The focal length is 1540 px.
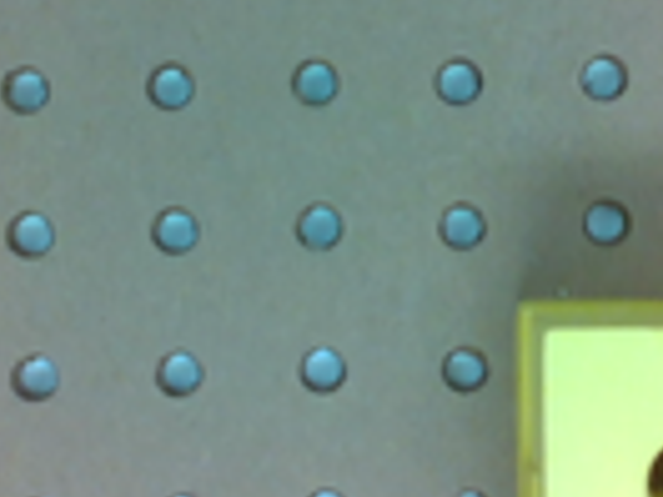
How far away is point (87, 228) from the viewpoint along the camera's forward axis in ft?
0.88

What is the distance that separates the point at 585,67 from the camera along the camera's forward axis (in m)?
0.27

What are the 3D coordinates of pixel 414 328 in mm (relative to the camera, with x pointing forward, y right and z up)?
(271, 15, -14)

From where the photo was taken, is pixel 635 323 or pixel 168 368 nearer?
pixel 635 323

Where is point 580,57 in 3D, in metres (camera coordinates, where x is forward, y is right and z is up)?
(0.267, 0.043, 0.033)

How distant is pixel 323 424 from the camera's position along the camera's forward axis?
0.895 ft

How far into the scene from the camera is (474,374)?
0.28m

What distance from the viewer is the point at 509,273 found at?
0.27 meters

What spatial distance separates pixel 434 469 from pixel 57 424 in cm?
6.7

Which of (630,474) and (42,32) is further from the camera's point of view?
(42,32)

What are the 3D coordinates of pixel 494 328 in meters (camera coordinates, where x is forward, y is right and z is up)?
(0.271, 0.029, -0.014)

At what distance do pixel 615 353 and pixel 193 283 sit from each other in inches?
2.94

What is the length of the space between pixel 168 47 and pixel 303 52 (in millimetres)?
24

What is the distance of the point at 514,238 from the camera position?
10.62 inches

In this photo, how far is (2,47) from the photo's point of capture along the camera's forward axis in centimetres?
26.5

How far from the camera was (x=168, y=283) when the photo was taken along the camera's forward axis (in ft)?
0.89

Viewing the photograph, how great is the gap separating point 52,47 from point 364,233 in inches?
2.49

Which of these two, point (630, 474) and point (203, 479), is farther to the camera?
point (203, 479)

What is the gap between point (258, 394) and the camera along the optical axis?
10.71 inches

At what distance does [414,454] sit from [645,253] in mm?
54
